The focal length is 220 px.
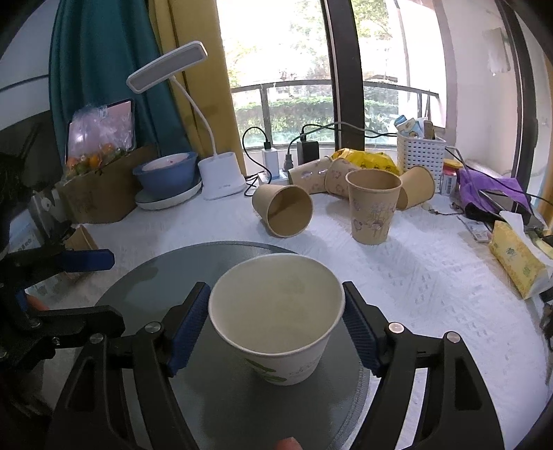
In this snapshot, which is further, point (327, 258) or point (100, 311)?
point (327, 258)

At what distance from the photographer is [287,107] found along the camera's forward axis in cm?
174.6

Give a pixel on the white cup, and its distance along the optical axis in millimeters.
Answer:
(275, 318), 143 millimeters

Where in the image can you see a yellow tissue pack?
(517, 258)

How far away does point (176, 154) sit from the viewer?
1.621 feet

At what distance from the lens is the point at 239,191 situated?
1.522ft

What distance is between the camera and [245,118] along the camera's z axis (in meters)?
1.852

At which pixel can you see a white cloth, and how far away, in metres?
[434,278], 0.193 metres

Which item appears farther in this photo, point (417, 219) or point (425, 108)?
point (425, 108)

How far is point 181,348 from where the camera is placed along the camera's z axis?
0.069 meters

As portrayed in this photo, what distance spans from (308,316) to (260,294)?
0.117ft

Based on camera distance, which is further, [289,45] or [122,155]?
[289,45]

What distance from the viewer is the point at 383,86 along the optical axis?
1.561 m

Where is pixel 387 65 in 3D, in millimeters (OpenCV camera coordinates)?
(1124, -1601, 1500)

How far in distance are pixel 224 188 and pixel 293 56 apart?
1723 millimetres

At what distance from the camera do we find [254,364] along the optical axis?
95mm

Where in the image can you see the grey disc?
(165, 274)

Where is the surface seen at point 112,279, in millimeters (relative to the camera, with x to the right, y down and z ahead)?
(-243, 80, 243)

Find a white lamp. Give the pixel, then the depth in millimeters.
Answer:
(218, 173), 465 millimeters

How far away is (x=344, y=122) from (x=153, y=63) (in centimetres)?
44.9

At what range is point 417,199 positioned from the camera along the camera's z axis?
311 millimetres

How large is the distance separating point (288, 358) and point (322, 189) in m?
0.352

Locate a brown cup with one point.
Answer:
[373, 208]
